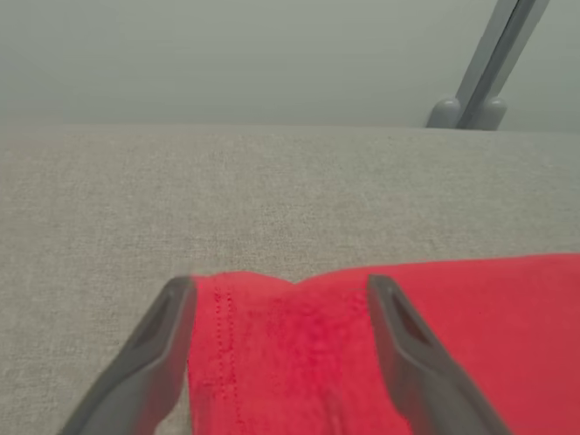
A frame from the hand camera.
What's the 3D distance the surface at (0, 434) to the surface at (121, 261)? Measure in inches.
3.3
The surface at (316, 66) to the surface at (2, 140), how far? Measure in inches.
13.0
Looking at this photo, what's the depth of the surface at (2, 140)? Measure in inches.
10.2
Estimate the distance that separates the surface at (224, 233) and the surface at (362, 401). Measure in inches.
4.3
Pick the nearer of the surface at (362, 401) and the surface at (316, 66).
surface at (362, 401)
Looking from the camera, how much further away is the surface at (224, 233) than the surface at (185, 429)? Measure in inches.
3.0
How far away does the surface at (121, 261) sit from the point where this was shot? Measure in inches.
7.8
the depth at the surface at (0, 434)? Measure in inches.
5.4
